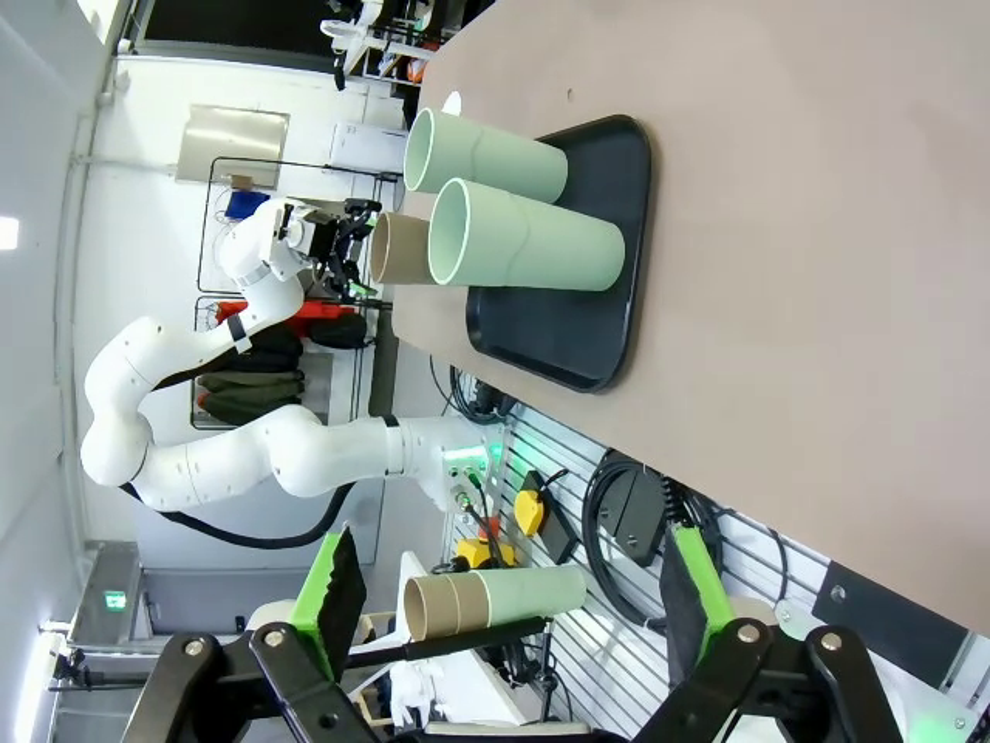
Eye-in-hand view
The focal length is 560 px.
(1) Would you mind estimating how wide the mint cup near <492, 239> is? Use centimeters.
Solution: approximately 7.2 centimeters
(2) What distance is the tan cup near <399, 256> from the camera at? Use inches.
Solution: approximately 24.0 inches
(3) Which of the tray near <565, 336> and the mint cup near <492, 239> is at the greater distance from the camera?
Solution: the tray
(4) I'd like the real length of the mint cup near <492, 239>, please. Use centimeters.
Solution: approximately 17.2 centimeters
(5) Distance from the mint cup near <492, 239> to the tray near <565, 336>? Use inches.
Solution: approximately 7.1 inches
